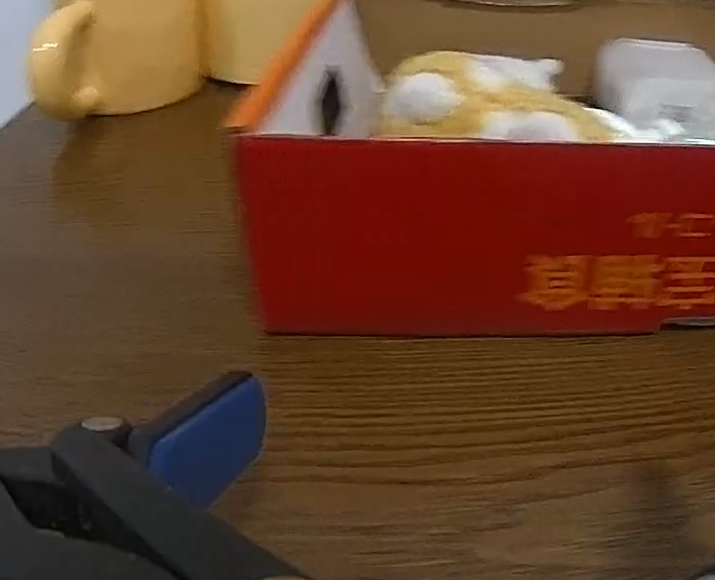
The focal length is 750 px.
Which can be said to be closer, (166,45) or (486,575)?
(486,575)

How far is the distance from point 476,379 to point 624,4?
10.39 inches

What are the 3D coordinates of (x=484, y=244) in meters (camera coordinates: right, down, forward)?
(0.037, -0.013, 0.219)

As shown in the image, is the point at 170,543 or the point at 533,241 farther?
the point at 533,241

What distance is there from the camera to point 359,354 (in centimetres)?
24.1

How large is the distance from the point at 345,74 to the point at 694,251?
206mm

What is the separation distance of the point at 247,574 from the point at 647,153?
6.60 inches

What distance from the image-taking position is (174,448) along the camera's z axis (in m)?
0.114

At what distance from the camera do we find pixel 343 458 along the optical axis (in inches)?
7.99

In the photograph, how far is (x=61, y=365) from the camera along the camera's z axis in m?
0.241

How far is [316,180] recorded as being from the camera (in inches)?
8.36

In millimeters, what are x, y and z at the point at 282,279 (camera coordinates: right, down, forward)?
(-24, -3, 236)

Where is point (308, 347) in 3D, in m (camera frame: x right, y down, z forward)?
(-0.016, 0.019, 0.244)

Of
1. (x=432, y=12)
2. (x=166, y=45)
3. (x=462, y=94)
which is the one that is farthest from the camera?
(x=166, y=45)

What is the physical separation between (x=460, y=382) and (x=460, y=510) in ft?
0.164

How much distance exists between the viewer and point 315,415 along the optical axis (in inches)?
8.58

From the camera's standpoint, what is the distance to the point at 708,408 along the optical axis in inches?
8.09

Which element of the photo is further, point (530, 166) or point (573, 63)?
point (573, 63)

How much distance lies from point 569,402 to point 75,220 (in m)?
0.230

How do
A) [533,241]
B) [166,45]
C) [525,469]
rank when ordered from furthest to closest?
1. [166,45]
2. [533,241]
3. [525,469]

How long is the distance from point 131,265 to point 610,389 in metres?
0.185

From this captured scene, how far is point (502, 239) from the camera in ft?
0.711

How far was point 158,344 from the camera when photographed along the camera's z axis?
0.249 metres
